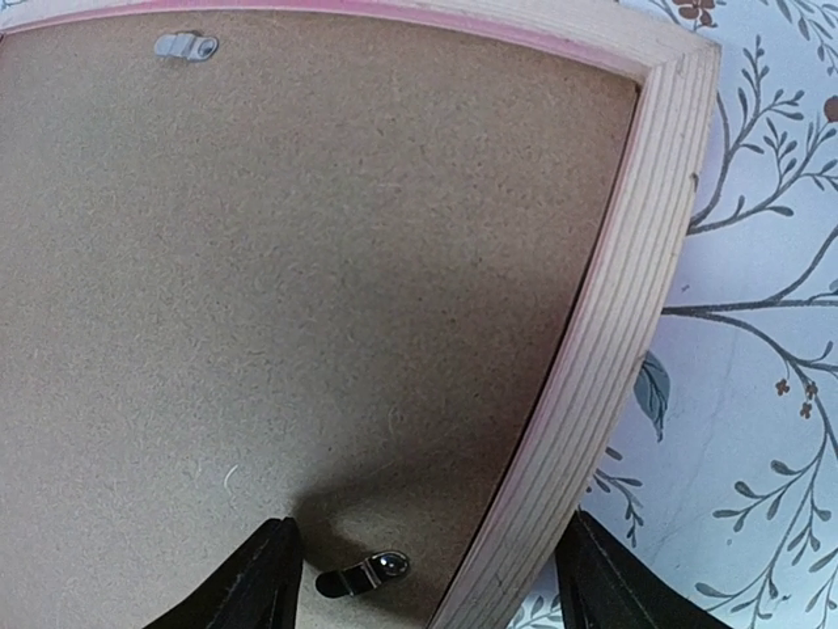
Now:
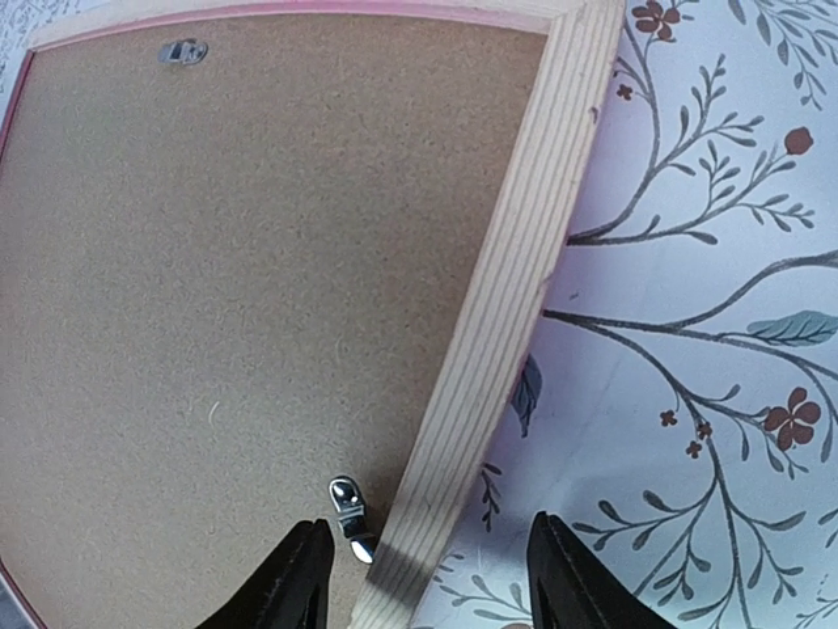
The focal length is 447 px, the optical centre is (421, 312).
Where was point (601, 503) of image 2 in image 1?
[737, 485]
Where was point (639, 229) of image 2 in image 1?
[730, 212]
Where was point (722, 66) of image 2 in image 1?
[760, 46]
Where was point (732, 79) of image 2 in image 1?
[771, 58]
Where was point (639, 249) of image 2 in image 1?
[733, 231]
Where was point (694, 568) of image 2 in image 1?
[818, 520]
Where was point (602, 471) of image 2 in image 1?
[734, 453]
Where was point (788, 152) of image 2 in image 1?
[829, 120]
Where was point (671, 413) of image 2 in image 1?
[784, 381]
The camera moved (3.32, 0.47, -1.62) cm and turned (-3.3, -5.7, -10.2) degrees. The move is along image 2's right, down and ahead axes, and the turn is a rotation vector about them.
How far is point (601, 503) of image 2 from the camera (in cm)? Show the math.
In image 1: (737, 485)
Lens distortion: too large to triangulate
Estimated depth ~ 9.6 cm
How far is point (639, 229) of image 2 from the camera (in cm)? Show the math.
In image 1: (730, 212)
Lens distortion: too large to triangulate
Estimated depth ~ 9.2 cm
